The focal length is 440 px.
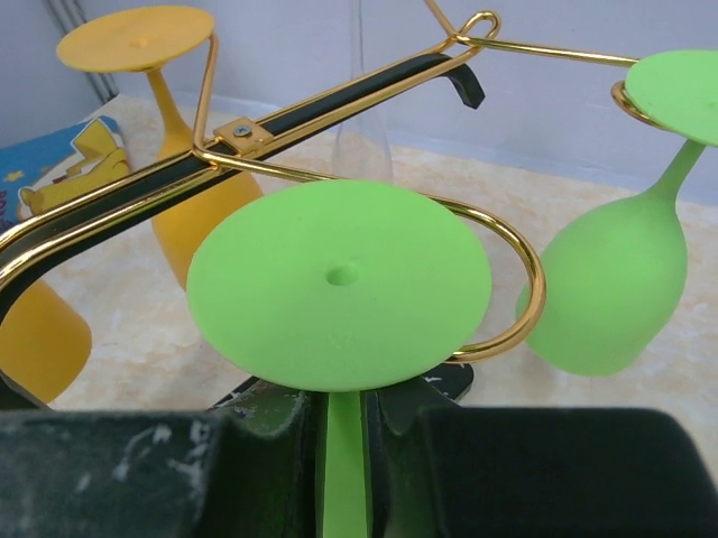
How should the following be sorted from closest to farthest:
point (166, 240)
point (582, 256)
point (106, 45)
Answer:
point (106, 45)
point (582, 256)
point (166, 240)

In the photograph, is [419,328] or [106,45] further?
[106,45]

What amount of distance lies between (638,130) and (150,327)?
1.968 ft

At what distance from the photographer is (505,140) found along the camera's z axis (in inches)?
23.52

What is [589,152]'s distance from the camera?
56.1cm

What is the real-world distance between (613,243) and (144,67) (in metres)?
0.241

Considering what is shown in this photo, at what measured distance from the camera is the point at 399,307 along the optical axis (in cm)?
10.2

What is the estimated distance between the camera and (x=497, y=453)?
0.032 m

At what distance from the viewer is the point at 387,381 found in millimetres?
91

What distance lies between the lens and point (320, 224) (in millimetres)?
121

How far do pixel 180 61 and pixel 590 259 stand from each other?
744 millimetres

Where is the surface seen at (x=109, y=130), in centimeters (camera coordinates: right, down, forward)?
(-38.8, -22.1, 67.7)

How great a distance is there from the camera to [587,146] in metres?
0.557

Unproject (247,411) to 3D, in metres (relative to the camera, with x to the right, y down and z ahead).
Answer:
(-0.020, 0.025, 0.078)

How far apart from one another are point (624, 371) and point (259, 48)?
633mm

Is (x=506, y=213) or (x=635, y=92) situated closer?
(x=635, y=92)

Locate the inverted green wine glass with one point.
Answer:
(340, 280)

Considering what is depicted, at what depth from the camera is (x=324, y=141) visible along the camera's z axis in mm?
657
